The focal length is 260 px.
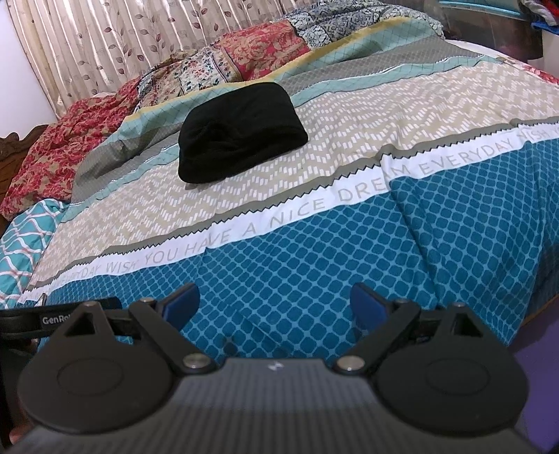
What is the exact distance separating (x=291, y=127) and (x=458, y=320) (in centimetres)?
33.5

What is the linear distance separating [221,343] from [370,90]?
483 mm

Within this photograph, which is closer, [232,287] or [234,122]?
[232,287]

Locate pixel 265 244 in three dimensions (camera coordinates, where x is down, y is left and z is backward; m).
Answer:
(0.019, 0.010, -0.253)

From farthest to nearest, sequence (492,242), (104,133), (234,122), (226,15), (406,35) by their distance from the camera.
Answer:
(226,15), (104,133), (406,35), (234,122), (492,242)

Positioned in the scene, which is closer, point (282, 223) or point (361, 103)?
point (282, 223)

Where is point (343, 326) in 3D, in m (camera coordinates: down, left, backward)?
(0.069, -0.046, -0.164)

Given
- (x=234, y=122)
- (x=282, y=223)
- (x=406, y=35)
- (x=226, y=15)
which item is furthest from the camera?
(x=226, y=15)

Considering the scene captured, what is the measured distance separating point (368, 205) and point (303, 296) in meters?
0.107

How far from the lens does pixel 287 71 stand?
61.1 centimetres

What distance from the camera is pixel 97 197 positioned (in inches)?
24.87

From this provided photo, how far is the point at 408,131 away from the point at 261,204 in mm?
209

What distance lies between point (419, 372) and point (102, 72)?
5.387 feet

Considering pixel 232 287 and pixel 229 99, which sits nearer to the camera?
pixel 232 287

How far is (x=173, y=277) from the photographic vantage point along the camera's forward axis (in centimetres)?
27.5

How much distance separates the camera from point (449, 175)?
0.211 m

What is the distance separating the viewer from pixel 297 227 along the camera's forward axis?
0.249 meters

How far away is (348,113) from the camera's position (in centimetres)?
37.3

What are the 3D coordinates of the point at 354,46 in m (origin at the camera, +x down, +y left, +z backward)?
(-0.515, -0.226, -0.603)

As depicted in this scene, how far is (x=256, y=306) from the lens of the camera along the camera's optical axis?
199 millimetres

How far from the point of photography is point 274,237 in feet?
0.829

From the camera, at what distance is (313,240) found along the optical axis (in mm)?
227

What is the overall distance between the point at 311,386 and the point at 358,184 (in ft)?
0.768
